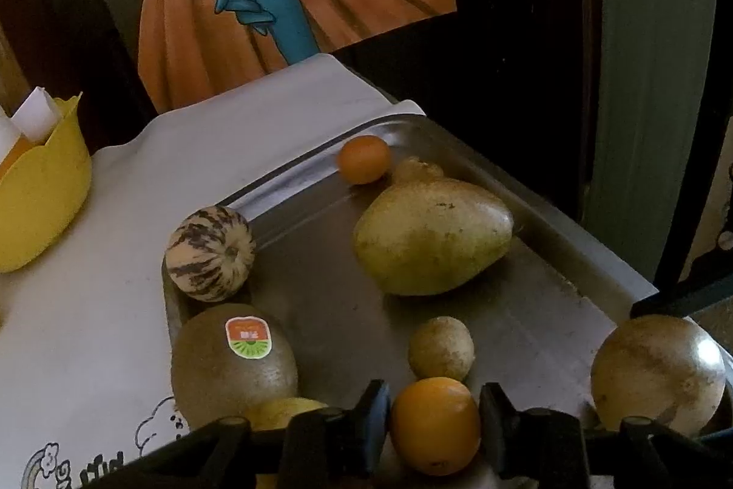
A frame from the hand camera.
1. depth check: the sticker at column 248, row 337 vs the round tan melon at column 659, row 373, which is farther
sticker
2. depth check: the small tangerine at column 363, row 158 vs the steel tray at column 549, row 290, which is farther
small tangerine
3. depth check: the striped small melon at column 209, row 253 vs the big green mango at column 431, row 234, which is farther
striped small melon
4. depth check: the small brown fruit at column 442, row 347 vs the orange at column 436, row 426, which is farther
small brown fruit
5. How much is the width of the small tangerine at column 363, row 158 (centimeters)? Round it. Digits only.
4
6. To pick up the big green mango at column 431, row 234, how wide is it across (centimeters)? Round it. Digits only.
5
